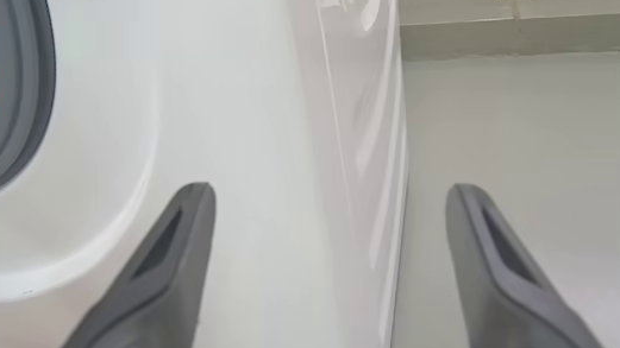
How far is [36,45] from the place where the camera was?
308 millimetres

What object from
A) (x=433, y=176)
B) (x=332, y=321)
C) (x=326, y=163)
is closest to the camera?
(x=326, y=163)

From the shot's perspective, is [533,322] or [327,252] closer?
[533,322]

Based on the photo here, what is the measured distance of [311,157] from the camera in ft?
0.987

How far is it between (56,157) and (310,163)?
168 mm

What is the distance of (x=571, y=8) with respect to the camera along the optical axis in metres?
1.067

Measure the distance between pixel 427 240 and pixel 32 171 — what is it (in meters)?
0.512

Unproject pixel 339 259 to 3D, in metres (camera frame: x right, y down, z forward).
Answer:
(0.017, 0.052, 0.359)

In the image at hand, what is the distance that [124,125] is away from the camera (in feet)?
1.084

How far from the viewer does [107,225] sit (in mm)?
381

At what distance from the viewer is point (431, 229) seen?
76.8 centimetres

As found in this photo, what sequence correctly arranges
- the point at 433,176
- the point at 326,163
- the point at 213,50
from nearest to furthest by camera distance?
the point at 213,50 → the point at 326,163 → the point at 433,176

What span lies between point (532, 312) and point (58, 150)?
0.335 meters

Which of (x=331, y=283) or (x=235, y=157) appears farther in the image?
(x=331, y=283)

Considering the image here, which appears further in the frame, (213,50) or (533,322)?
(213,50)

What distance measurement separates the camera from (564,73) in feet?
3.394

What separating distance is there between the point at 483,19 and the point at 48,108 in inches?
36.79

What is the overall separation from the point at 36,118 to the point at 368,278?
0.848ft

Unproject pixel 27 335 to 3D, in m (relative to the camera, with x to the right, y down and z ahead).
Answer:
(-0.223, 0.127, 0.458)

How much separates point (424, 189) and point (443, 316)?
0.231m

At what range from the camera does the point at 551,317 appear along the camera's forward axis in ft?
0.254

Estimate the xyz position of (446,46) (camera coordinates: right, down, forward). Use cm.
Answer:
(26.6, -25.2, 113.5)

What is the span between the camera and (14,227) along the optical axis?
41.0 cm
